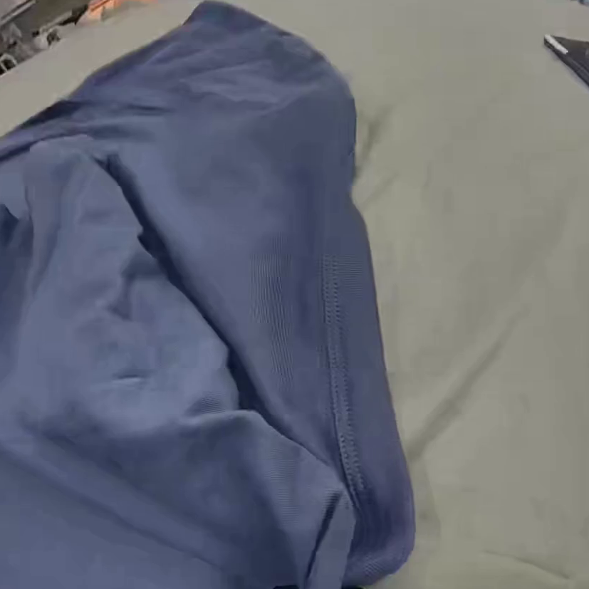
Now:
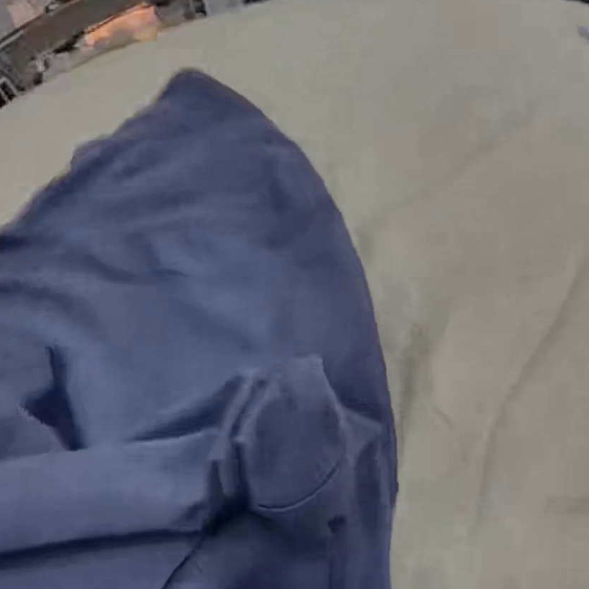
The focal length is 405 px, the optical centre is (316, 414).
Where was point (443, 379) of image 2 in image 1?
[409, 125]
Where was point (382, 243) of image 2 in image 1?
[369, 77]
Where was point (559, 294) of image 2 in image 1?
[494, 98]
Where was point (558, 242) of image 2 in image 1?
[496, 79]
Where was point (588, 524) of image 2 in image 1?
[522, 188]
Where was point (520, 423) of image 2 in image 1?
[463, 142]
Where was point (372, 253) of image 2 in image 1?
[362, 81]
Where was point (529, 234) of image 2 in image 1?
[474, 75]
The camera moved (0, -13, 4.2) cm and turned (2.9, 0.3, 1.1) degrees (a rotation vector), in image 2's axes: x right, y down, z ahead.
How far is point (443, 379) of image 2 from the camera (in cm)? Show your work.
Same point in image 1: (409, 125)
Lens distortion: too large to triangulate
Depth by eye ≈ 13.9 cm
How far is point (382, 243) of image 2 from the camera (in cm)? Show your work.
Same point in image 1: (369, 77)
Lens distortion: too large to triangulate
Depth by eye ≈ 16.8 cm
